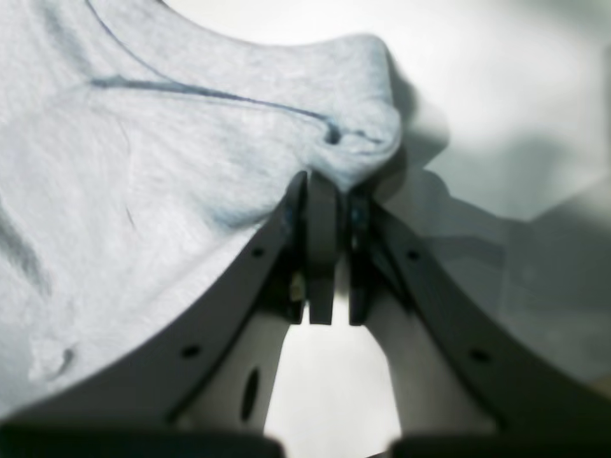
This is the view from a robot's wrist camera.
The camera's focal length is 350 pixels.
- Give the depth of the spot at pixel (487, 421) relative to the camera.
1) 3 cm
2) 5 cm
- 2)
- I need the actual distance from the spot at pixel (272, 59) to the spot at pixel (219, 343), not the on-screen one.
1) 6 cm
2) 11 cm
- 2)
- The spot at pixel (272, 59) — depth?
1) 45 cm
2) 24 cm
3) 13 cm
4) 7 cm
- 3)
- Give me the range from the camera to the spot at pixel (197, 320).
1) 7 cm
2) 4 cm
- 1)
- What is the distance between the camera and the spot at pixel (524, 412)?
1) 2 cm
2) 5 cm
3) 16 cm
4) 8 cm
- 2)
